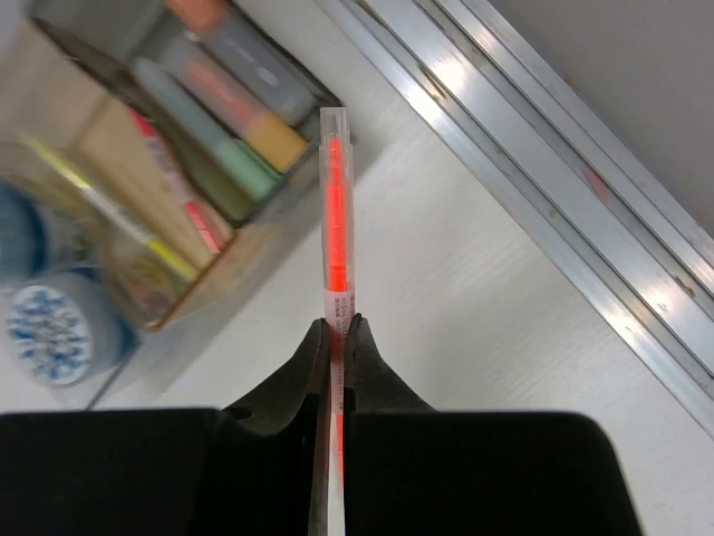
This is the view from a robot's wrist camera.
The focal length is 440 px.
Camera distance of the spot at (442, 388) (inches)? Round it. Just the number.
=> 11
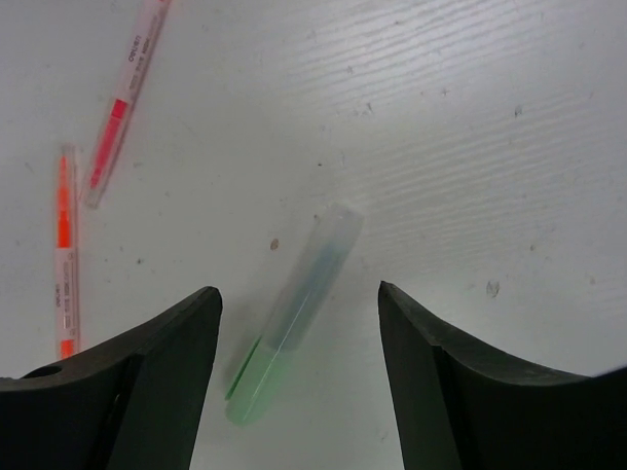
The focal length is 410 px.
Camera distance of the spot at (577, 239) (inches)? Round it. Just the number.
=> 8
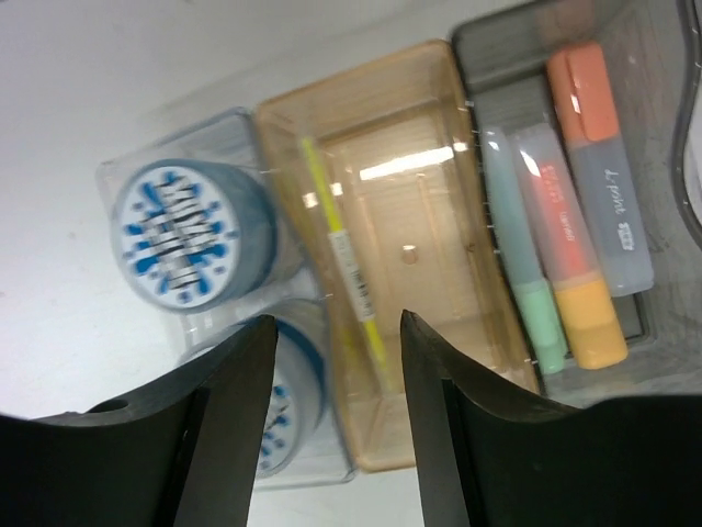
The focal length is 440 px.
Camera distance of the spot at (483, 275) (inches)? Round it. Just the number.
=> 9
